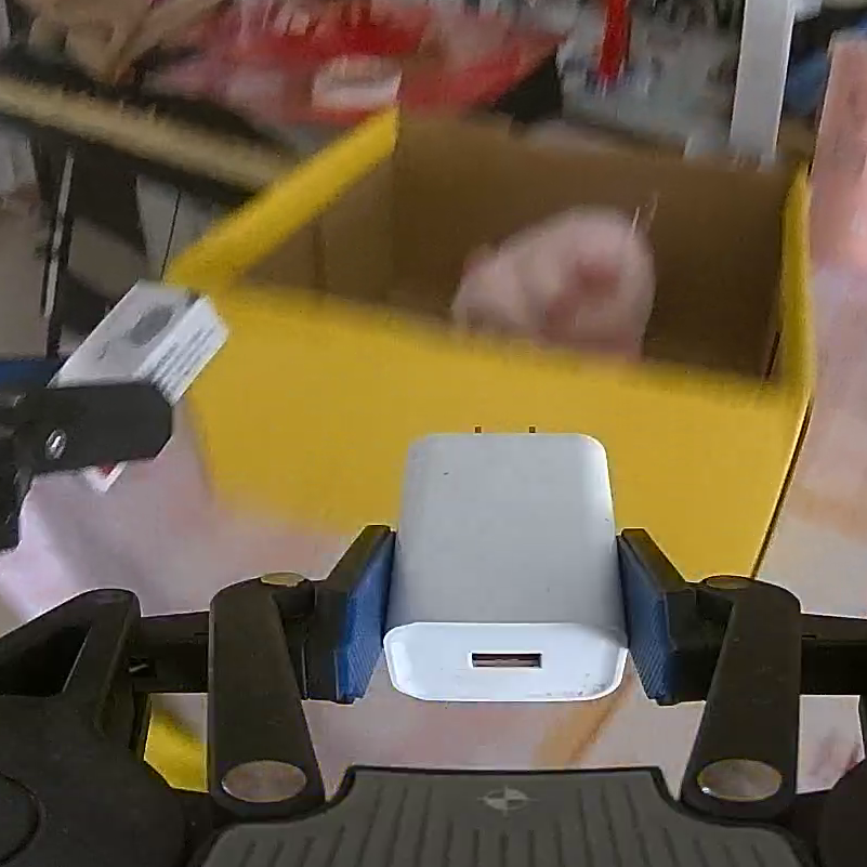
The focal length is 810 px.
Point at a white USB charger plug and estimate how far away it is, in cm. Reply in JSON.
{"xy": [506, 565], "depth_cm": 13.0}
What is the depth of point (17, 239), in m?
2.188
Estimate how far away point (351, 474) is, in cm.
31.8
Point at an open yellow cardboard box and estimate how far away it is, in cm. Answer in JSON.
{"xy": [336, 381], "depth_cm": 29.0}
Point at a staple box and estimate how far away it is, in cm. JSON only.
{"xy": [145, 333], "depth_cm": 18.5}
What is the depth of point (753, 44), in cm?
64.4
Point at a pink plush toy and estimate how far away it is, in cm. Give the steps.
Location: (561, 278)
Edge pixels: (474, 257), (654, 292)
Apparent span = √((654 − 474)² + (292 − 257)²) = 183 px
Actual span ≈ 10.1 cm
Depth = focal length × actual span ÷ apparent span = 810 × 10.1 ÷ 183 = 44.7 cm
